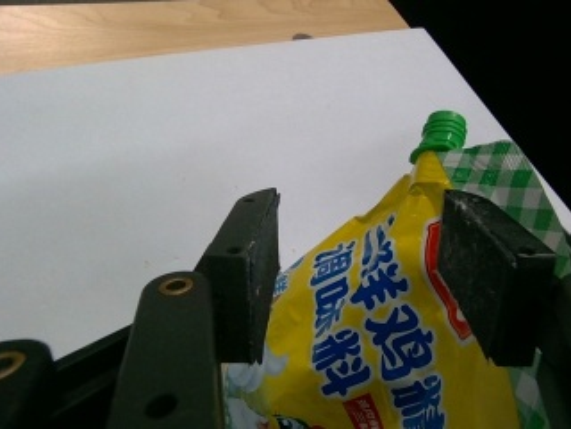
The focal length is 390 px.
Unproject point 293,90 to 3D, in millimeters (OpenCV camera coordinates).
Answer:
(9, -124, 387)

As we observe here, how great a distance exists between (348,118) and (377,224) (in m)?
0.276

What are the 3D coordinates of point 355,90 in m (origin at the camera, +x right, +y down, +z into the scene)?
(0.080, -0.140, 0.432)

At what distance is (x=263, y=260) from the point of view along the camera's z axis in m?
0.092

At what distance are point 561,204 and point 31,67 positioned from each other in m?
0.626

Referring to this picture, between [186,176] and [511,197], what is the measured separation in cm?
24.1

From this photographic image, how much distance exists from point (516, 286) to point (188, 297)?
59 mm

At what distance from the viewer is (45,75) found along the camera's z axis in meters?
0.283

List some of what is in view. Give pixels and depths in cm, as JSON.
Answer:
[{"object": "green screw cap", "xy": [438, 134], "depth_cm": 13.7}]

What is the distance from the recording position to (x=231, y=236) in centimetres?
8.5

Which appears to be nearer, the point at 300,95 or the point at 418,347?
the point at 418,347

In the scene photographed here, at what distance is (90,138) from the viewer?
10.80 inches

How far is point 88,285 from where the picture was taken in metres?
0.232

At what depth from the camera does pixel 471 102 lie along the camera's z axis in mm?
542

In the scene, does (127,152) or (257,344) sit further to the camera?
(127,152)

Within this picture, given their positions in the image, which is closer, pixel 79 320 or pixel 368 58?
pixel 79 320

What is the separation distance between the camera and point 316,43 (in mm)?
441

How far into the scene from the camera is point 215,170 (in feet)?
1.000
